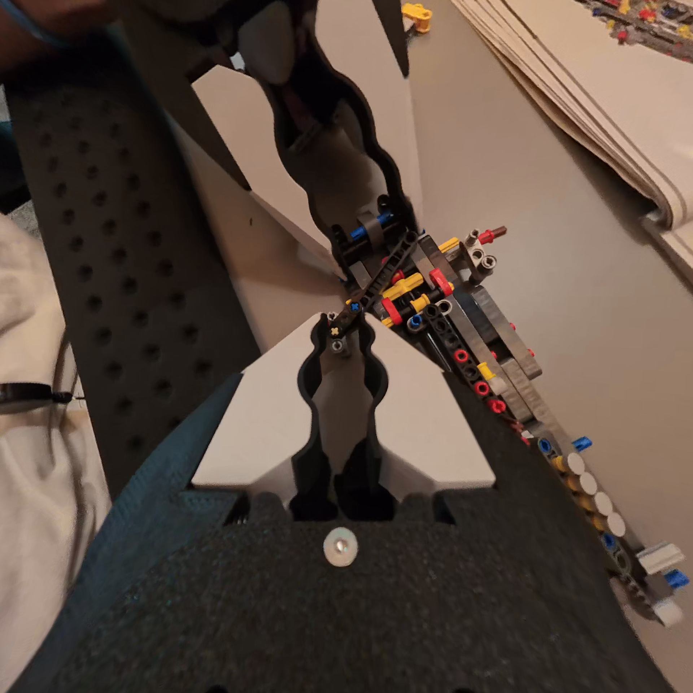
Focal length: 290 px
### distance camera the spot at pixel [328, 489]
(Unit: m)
Looks like 0.16m.

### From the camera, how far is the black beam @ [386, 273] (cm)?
Around 16cm.

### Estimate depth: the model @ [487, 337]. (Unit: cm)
The camera is 15cm from the model @ [487, 337].

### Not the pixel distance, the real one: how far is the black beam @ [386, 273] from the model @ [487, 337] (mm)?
Roughly 62mm.

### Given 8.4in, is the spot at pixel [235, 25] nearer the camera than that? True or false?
True

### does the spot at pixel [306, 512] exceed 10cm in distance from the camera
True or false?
True

